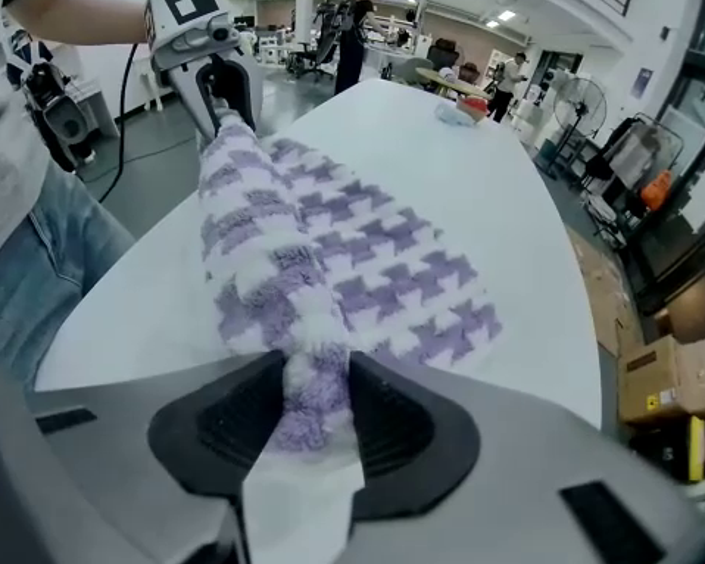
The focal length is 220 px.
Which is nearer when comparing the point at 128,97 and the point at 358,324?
the point at 358,324

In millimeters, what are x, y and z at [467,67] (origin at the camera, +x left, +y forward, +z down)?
(-2814, 3387, -4517)

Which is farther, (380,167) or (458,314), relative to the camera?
(380,167)

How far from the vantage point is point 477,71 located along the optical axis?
3414 mm

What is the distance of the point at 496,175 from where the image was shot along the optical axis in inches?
15.80

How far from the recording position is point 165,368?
0.142 metres

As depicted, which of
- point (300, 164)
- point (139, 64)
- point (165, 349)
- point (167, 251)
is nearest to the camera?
point (165, 349)

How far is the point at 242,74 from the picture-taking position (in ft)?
0.574

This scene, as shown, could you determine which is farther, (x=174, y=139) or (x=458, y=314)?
(x=174, y=139)

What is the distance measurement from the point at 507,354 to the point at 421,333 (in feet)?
0.372

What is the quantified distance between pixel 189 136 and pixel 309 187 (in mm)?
2612

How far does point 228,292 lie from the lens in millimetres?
118

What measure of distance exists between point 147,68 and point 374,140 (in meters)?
4.214

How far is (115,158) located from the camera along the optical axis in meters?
1.318

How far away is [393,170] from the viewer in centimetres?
32.0

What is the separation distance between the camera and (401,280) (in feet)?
0.641

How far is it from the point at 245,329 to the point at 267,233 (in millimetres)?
57

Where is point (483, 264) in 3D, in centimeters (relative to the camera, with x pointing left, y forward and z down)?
(-16.0, 26.1, -1.7)

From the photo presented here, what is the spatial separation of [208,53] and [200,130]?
0.099 meters

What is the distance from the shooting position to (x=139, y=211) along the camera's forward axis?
3.762ft

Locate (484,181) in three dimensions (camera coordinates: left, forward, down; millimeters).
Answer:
(-256, 372, -177)

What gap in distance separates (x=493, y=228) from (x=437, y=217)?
97 mm

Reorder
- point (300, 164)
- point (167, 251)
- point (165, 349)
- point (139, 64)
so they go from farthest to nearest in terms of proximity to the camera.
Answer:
point (139, 64) → point (300, 164) → point (167, 251) → point (165, 349)
